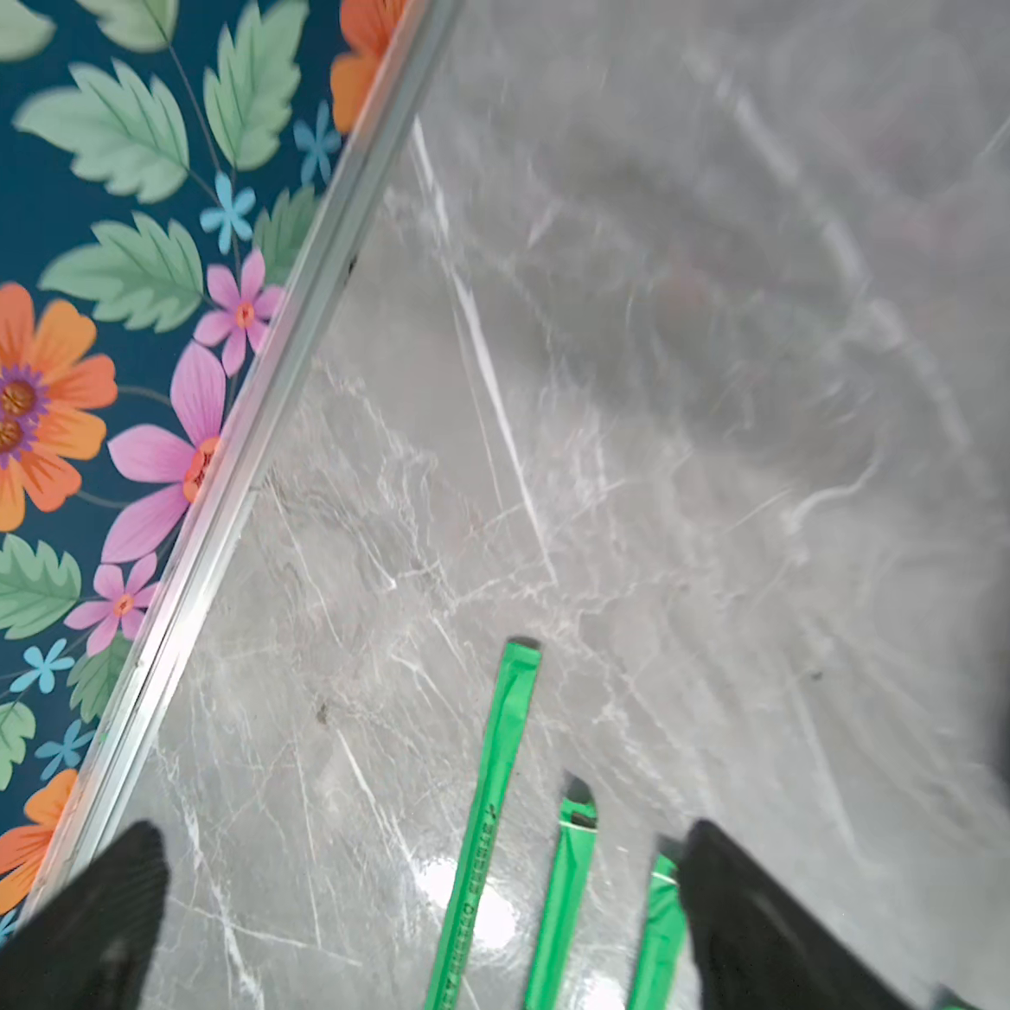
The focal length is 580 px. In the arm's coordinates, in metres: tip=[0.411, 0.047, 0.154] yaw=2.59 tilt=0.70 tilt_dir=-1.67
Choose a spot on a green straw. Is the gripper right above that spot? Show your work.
Green straw: at (520, 664)
Spot straight below the gripper: (555, 715)
Offset right in the image: about -0.012 m
Offset up in the image: about 0.018 m
Image right, in the arm's axes = (cos(yaw), sin(yaw)) = (cos(2.59), sin(2.59)) = (-0.852, 0.524)
Image up, in the arm's axes = (-sin(yaw), cos(yaw)) = (-0.524, -0.852)
Move = offset right * image right + offset up * image up = -0.012 * (-0.852, 0.524) + 0.018 * (-0.524, -0.852) = (0.001, -0.022) m
Goal = tip + move = (0.411, 0.047) + (0.001, -0.022) = (0.412, 0.025) m
Distance to move = sqrt(0.001^2 + (-0.022)^2) = 0.022 m
Lined up (within 0.02 m)? 0.022 >= 0.02, so no
